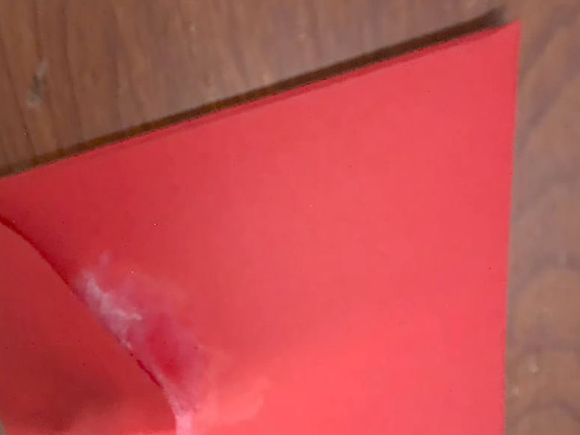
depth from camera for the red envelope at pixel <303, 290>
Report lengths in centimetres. 11.0 centimetres.
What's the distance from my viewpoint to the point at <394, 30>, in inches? 3.9 inches.
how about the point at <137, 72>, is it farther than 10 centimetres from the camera No.
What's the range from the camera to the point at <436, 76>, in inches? 4.1 inches.
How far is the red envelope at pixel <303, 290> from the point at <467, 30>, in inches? 2.1 inches.
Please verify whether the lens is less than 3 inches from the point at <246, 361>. No.
